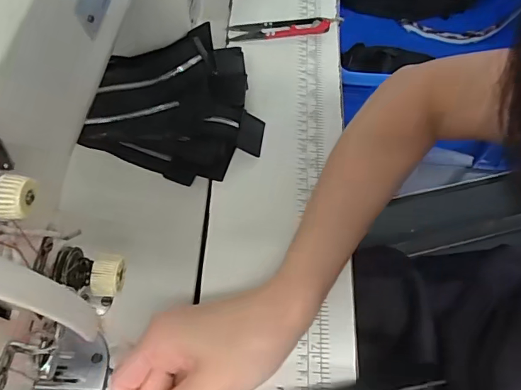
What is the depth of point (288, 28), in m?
0.464
